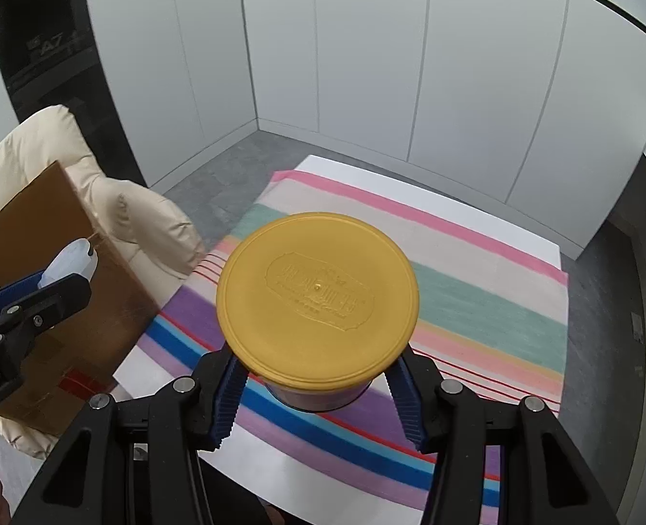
farther object (the blue case @ (72, 262) | point (373, 70)): point (373, 70)
distance camera to the yellow lid @ (318, 293) (centimeters): 7.9
more remote of point (550, 356) and point (528, 143): point (528, 143)
range to point (121, 314) (centimeters): 31.0
